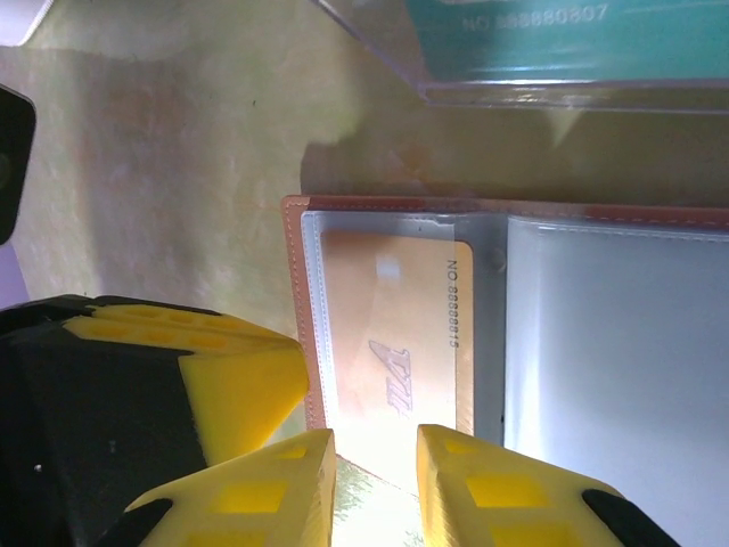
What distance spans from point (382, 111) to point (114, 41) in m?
0.169

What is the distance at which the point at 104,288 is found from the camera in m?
0.318

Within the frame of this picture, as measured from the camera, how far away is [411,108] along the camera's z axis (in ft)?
0.404

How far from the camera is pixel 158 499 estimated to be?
0.210ft

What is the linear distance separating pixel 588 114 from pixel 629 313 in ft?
0.144

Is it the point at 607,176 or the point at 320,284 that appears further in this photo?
the point at 320,284

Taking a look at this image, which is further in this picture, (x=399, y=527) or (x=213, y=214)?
(x=213, y=214)

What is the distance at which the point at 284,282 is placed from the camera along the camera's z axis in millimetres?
180

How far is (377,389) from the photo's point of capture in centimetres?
14.6

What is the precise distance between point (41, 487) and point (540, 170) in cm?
14.0

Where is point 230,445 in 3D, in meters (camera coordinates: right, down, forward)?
(-0.034, 0.043, 0.111)

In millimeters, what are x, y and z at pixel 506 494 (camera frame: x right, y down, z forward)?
(22, 36, 71)

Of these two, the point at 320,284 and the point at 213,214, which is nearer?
the point at 320,284

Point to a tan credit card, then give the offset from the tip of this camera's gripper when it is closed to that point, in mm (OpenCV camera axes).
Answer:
(399,332), offset (8, -19, 40)

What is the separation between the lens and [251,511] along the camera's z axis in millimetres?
73

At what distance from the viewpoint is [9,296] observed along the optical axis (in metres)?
0.463

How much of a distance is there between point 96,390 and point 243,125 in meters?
0.111

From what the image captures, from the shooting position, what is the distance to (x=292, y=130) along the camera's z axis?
0.155 m
